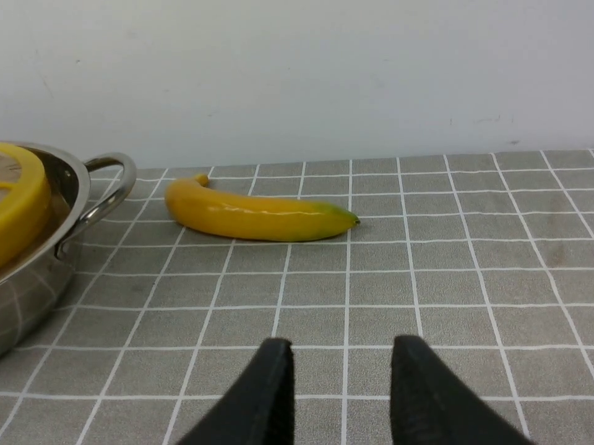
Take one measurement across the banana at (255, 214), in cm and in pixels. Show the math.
Physical size ≈ 16.0 cm
Edges: (165, 194), (338, 234)
Size in the image = sqrt((338 - 165)^2 + (234 - 194)^2) = 178 px
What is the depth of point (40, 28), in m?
0.525
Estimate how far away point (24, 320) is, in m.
0.336
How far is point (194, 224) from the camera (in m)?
0.474
